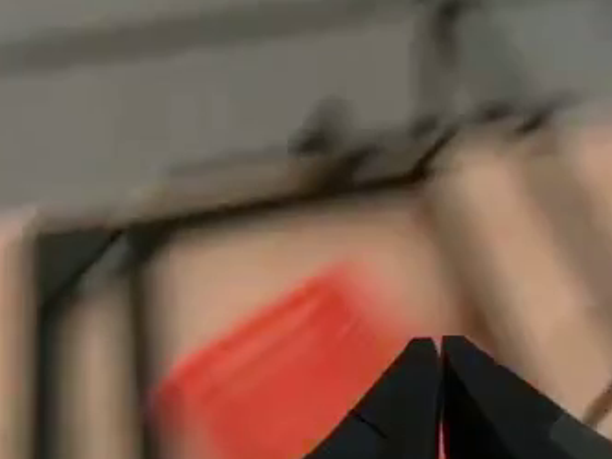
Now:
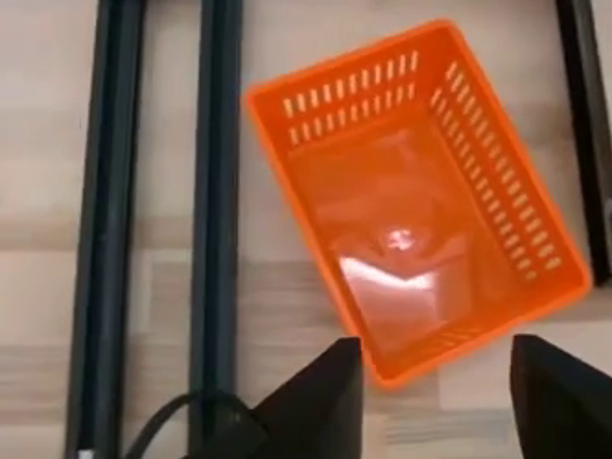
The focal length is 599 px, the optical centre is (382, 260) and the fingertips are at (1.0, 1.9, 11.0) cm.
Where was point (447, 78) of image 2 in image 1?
[348, 317]
